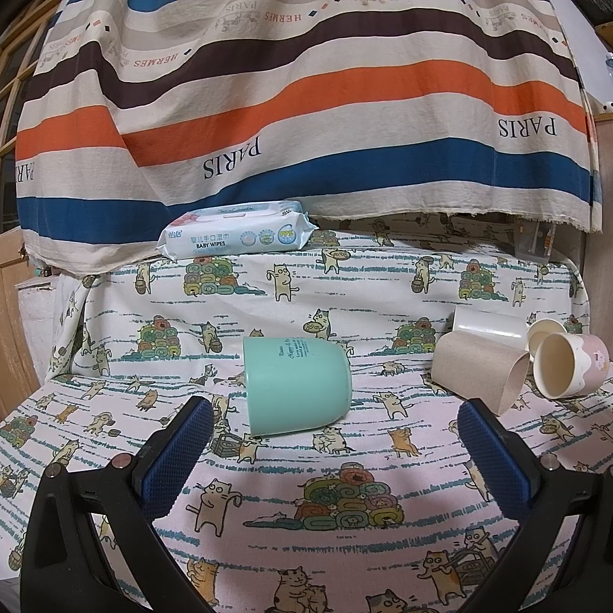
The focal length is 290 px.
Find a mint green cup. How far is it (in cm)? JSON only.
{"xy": [297, 379], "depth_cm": 22.6}
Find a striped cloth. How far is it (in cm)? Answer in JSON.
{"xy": [161, 109], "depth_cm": 29.3}
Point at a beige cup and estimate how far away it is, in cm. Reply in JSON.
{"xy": [572, 365], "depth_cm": 25.6}
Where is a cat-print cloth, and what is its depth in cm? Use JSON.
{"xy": [373, 511], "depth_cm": 17.1}
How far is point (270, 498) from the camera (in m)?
0.182
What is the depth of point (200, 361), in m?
0.381
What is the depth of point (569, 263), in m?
0.454
